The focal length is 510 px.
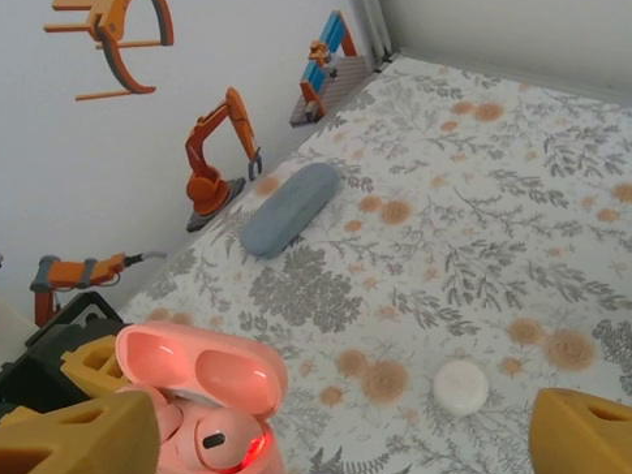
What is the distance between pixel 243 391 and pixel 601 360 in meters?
0.40

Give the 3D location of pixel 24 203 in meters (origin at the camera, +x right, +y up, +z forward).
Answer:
(-0.363, 0.042, 0.654)

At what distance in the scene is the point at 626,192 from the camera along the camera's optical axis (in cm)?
53.2

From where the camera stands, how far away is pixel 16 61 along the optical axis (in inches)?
23.25

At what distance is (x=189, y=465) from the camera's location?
0.14 meters

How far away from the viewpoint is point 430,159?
0.68m

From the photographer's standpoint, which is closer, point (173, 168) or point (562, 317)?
point (562, 317)

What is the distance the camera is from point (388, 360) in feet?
1.69

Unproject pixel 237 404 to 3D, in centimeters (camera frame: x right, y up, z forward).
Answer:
(-2.2, -4.8, 14.9)

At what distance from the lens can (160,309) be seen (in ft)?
2.24

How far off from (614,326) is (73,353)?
0.44m

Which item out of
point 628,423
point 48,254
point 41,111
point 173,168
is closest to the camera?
point 628,423

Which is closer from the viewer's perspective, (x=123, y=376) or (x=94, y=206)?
(x=123, y=376)

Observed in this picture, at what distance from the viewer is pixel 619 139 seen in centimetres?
57.9

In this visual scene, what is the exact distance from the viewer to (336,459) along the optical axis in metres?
0.47

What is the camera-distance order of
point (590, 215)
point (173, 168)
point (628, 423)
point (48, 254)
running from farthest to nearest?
point (173, 168) → point (48, 254) → point (590, 215) → point (628, 423)

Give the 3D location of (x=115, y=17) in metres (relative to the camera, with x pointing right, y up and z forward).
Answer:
(-0.246, 0.270, 0.636)

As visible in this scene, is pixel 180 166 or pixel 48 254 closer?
pixel 48 254

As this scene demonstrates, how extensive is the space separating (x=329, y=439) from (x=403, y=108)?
1.610 feet

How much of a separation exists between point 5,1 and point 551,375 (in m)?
0.67

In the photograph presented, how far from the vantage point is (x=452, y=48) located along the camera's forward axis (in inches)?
33.14

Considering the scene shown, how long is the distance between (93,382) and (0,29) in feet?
1.78

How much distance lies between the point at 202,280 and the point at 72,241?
0.625 ft
